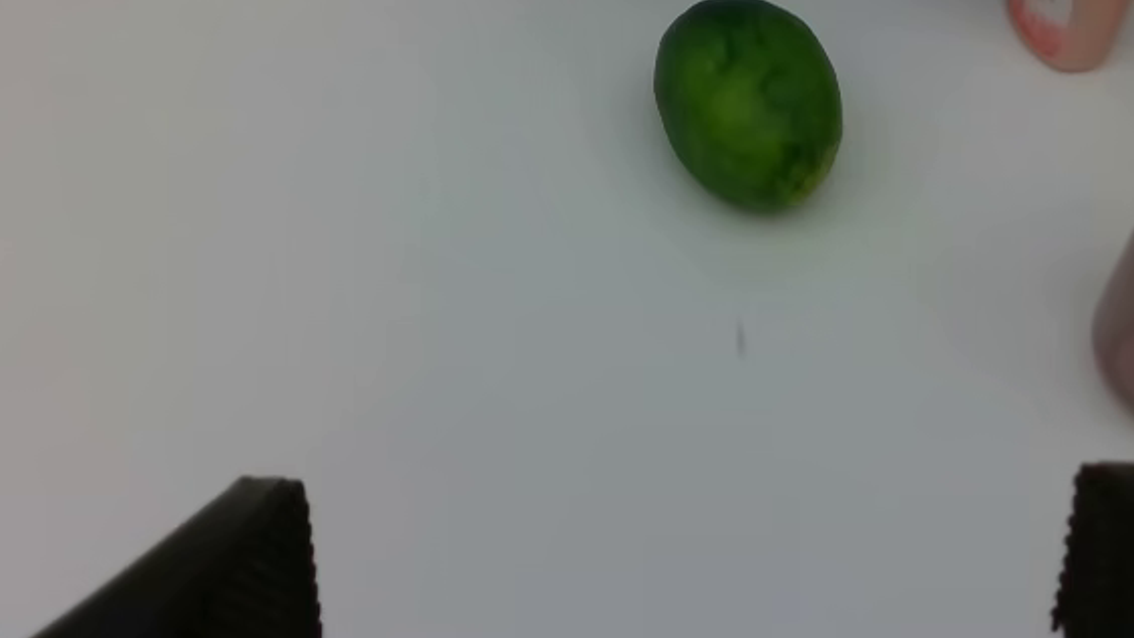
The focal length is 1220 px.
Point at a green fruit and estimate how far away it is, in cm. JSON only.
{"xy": [744, 79], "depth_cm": 42.3}
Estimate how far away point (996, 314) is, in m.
0.43
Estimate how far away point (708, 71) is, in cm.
42.8
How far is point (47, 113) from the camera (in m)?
0.48
